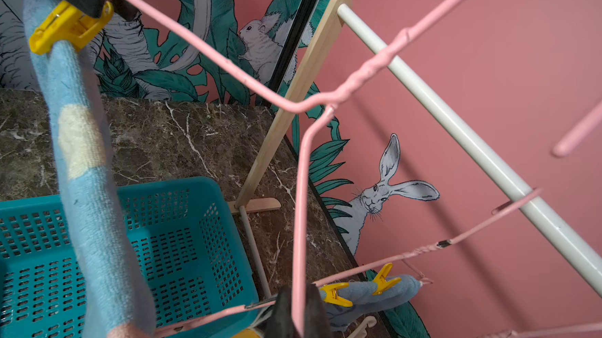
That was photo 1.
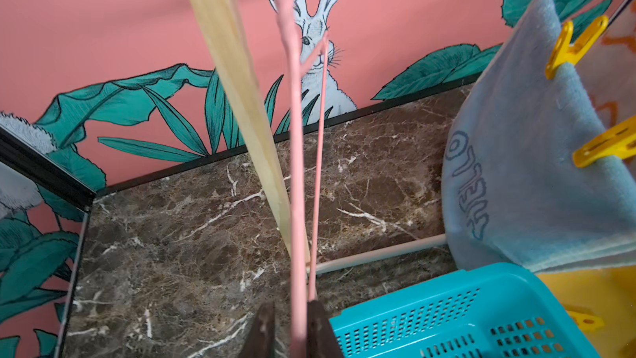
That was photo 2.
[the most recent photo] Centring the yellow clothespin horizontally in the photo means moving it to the left.
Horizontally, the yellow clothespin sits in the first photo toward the left.
